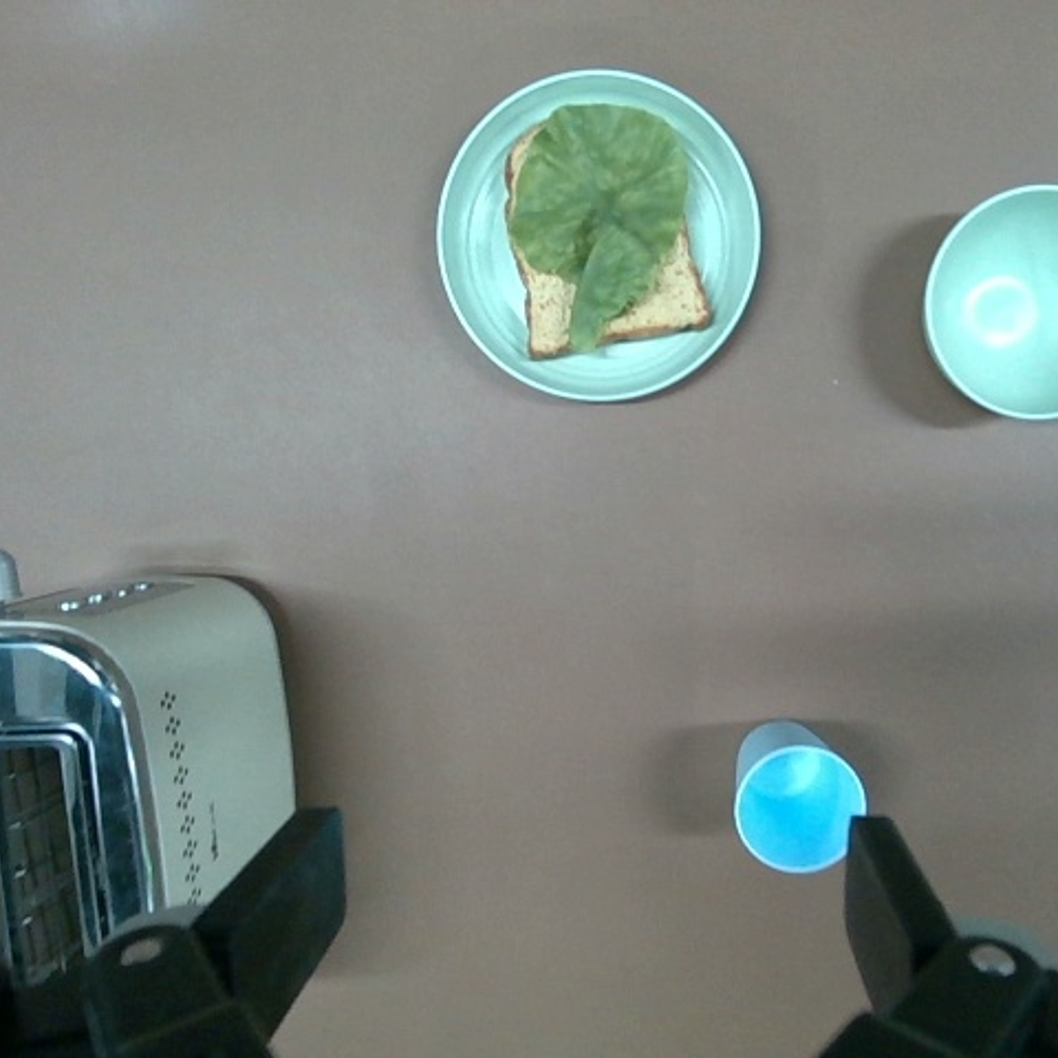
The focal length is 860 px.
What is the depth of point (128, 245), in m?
0.55
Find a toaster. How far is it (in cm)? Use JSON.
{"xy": [181, 728], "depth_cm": 43.9}
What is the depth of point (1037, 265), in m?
0.53
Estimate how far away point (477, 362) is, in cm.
55.8
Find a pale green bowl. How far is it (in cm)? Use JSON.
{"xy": [1039, 298], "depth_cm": 53.7}
